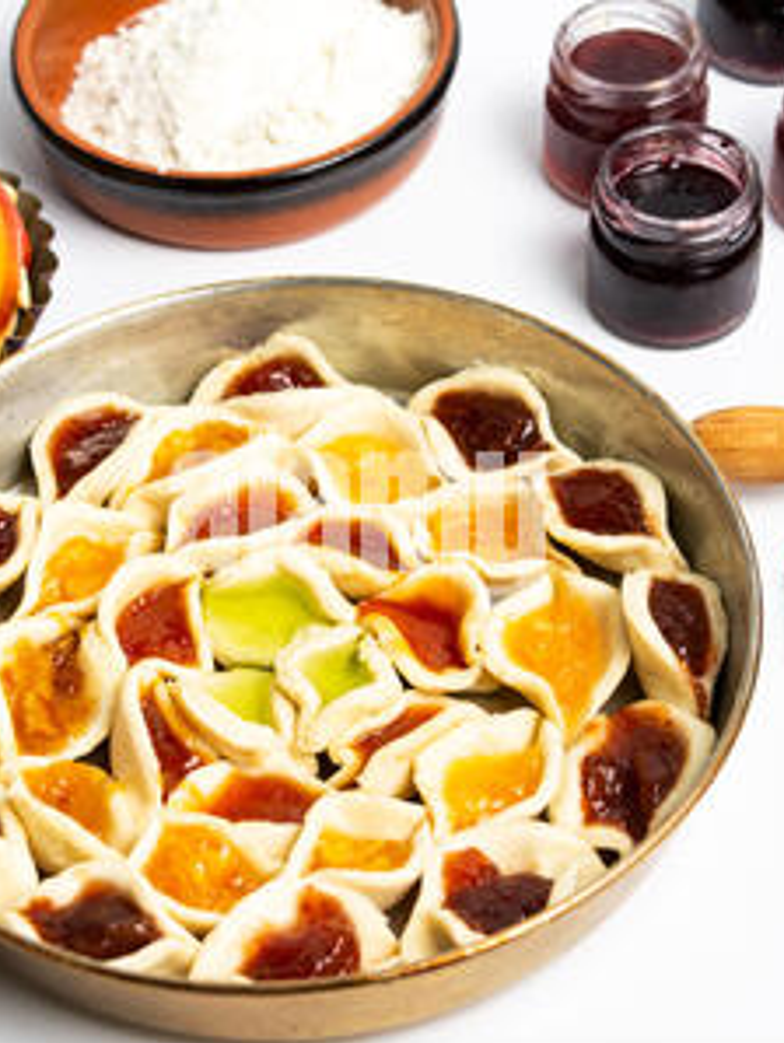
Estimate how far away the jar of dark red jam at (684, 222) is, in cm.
70.1
